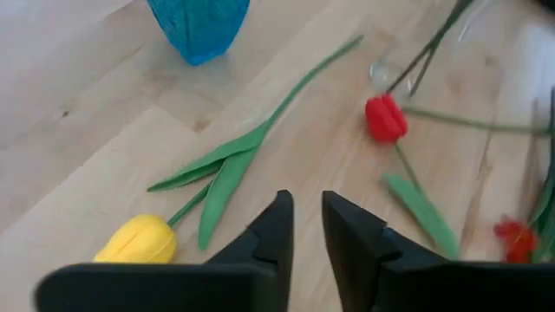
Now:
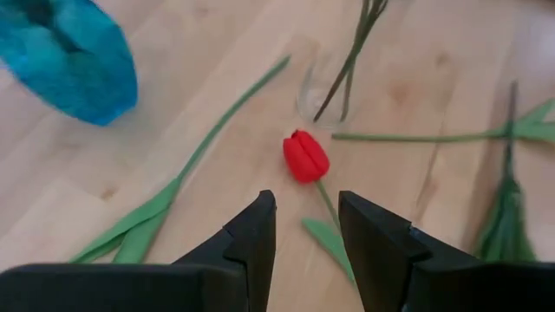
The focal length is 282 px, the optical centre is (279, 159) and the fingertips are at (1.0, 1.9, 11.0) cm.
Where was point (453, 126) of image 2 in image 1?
[501, 118]
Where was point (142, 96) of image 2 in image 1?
[230, 47]
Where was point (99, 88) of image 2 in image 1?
[204, 26]
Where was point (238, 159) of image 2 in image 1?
[319, 115]
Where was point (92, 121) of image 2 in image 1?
[187, 58]
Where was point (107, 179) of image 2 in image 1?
[197, 114]
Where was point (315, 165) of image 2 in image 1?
[399, 125]
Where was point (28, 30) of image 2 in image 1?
out of view
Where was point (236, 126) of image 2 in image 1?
[316, 86]
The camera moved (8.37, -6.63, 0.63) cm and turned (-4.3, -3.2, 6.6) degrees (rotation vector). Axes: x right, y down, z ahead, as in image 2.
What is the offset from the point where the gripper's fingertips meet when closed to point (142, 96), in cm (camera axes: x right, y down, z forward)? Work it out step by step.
In image 1: (230, 47)
Lens distortion: small
With the camera's turn undone = (230, 47) rotated by (4.3, 3.2, -6.6) degrees = (231, 29)
Disparity in x = 231 - 142 = 89 px
Pixels from centre = 231 - 279 = -48 px
Depth = (focal length × move right - pixels from centre × move ahead) / disparity = (282 × 8.37 - (-48) × 0.63) / 89 = (2360.34 - (-30.24)) / 89 = 2390.58 / 89 = 26.9 cm
Right of the camera = (x - centre x) × depth / focal length = (142 - 279) × 26.9 / 282 = -13.1 cm
Down from the camera = (y - centre y) × depth / focal length = (96 - 159) × 26.9 / 282 = -6.0 cm
Offset = (right, down, depth) - fingertips = (-13.1, -6.0, 26.9) - (1.0, 1.9, 11.0) = (-14.1, -7.9, 15.9) cm
Would closing now pinch that exact spot? no
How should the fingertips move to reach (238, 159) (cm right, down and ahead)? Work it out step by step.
In image 1: (319, 115)
Lens distortion: small
With the camera's turn undone = (319, 115) rotated by (4.3, 3.2, -6.6) degrees = (329, 87)
Disparity in x = 329 - 238 = 91 px
Pixels from centre = 329 - 279 = 50 px
Depth = (focal length × move right - pixels from centre × move ahead) / disparity = (282 × 8.37 - 50 × 0.63) / 91 = (2360.34 - 31.5) / 91 = 2328.84 / 91 = 25.6 cm
Right of the camera = (x - centre x) × depth / focal length = (238 - 279) × 25.6 / 282 = -3.7 cm
Down from the camera = (y - centre y) × depth / focal length = (159 - 159) × 25.6 / 282 = 0.0 cm
Offset = (right, down, depth) - fingertips = (-3.7, 0.0, 25.6) - (1.0, 1.9, 11.0) = (-4.7, -1.9, 14.6) cm
Would closing now pinch that exact spot? no
